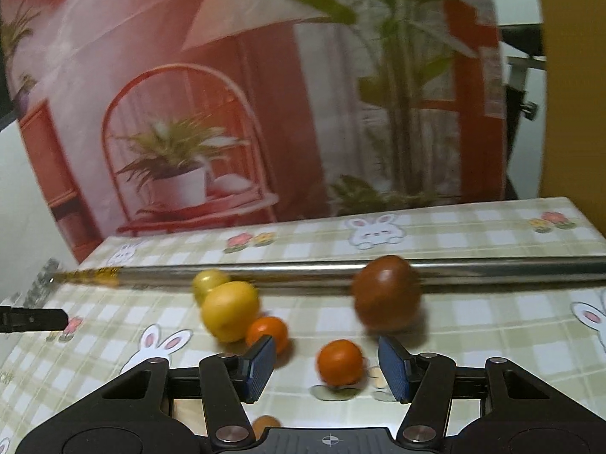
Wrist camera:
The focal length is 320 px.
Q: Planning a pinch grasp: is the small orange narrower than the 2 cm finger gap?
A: No.
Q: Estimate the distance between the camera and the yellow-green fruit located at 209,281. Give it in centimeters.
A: 31.6 cm.
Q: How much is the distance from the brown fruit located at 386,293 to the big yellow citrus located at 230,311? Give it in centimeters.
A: 13.7 cm.
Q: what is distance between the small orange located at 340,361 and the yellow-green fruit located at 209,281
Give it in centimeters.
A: 16.8 cm.
